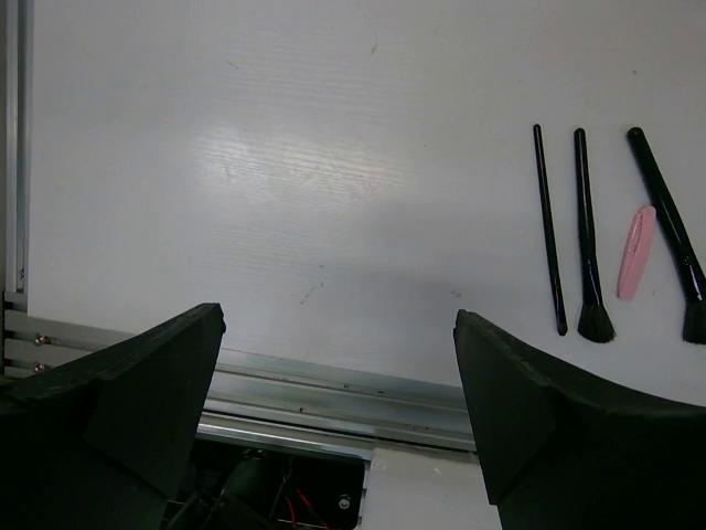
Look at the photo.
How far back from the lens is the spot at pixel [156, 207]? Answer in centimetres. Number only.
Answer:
38.0
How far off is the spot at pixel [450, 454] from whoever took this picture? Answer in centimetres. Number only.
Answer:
39.9
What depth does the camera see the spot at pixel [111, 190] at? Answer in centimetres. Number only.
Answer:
38.0
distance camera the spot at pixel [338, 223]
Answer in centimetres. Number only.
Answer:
37.0
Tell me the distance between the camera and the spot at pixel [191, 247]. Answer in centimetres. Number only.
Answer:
38.3
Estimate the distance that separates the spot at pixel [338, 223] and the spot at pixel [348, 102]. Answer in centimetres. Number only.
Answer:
10.0
